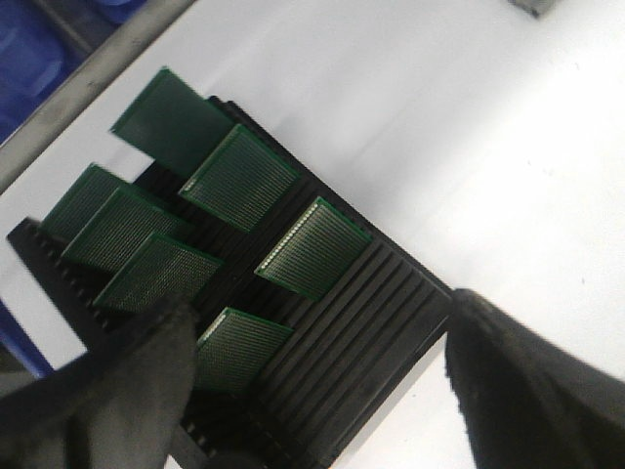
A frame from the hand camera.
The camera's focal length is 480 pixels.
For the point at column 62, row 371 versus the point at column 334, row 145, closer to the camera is the point at column 62, row 371.
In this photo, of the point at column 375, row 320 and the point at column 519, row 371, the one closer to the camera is the point at column 519, row 371.
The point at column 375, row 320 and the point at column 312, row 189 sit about 11 cm from each other.
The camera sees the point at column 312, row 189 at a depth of 36 cm.
